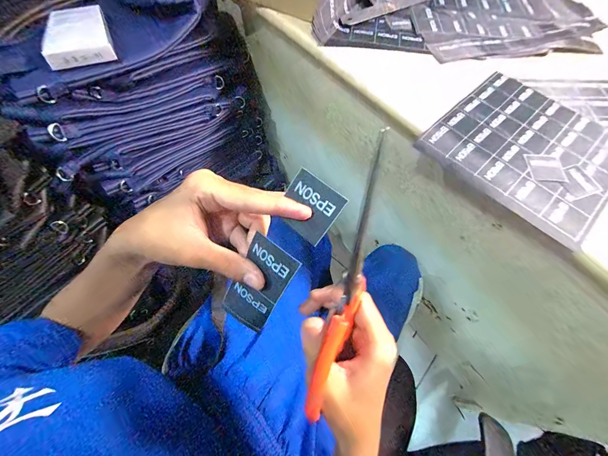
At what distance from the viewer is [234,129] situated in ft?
2.182

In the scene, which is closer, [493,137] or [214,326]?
[493,137]

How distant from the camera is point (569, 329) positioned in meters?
0.454

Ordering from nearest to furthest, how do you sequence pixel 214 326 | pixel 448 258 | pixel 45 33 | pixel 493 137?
pixel 493 137 → pixel 214 326 → pixel 45 33 → pixel 448 258

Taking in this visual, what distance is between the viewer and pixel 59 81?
42.5cm

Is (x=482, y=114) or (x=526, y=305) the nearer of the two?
(x=482, y=114)

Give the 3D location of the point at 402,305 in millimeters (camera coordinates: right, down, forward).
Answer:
(195, 153, 538)

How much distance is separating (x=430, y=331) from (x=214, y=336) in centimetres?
80.7

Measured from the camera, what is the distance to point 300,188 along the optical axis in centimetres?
19.3

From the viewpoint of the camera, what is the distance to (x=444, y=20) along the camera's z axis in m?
0.471

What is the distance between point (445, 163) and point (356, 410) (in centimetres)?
30.1

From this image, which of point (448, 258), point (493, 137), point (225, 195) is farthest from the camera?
point (448, 258)

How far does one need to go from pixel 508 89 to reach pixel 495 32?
14.0cm

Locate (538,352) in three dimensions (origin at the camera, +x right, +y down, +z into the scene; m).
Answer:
(0.418, 0.221, 0.485)

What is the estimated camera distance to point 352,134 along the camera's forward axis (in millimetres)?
734

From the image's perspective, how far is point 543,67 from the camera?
422 mm

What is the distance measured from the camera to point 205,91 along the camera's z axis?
1.875 feet

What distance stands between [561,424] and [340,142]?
2.438 feet

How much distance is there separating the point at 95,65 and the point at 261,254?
478mm

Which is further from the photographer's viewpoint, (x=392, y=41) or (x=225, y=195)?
(x=392, y=41)

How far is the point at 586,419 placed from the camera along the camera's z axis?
1.579 feet

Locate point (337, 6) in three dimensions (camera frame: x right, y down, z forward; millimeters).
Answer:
(52, -348, 430)

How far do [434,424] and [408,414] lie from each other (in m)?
0.483
